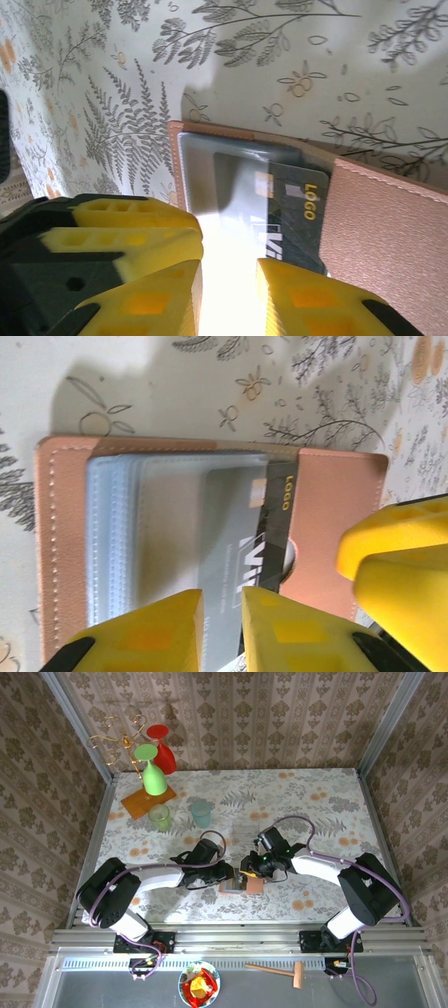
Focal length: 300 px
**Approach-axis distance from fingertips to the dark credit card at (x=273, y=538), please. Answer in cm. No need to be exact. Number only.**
4

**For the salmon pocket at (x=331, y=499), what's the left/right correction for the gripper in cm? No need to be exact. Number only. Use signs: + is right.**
+6

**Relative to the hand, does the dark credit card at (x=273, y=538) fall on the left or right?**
right

